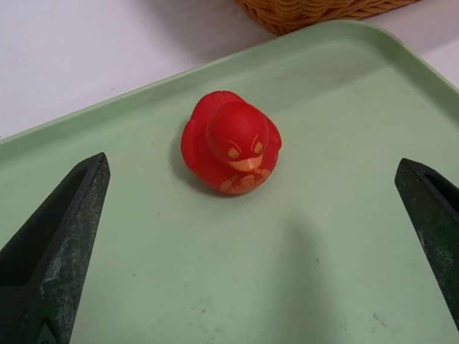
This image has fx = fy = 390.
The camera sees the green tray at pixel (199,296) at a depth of 158 millimeters.
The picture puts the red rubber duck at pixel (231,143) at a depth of 158 millimeters.
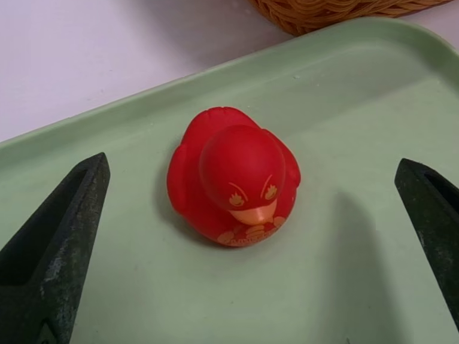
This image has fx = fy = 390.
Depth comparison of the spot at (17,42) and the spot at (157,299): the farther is the spot at (17,42).
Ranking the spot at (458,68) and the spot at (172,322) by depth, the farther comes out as the spot at (458,68).
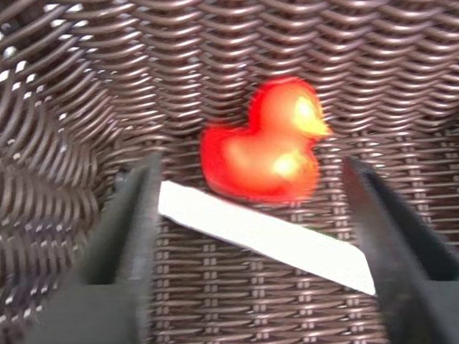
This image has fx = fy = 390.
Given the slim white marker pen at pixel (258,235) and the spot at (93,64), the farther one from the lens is the slim white marker pen at pixel (258,235).
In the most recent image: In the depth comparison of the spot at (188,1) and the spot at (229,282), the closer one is the spot at (188,1).
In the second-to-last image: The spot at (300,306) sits 128 millimeters from the camera.
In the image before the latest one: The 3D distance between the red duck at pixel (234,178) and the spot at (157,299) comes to 52 millimeters.
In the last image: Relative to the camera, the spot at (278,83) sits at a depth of 157 millimeters.
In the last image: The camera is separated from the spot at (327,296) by 177 millimeters.
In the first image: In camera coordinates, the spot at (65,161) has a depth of 197 millimeters.
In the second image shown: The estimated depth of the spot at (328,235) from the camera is 143 millimeters.
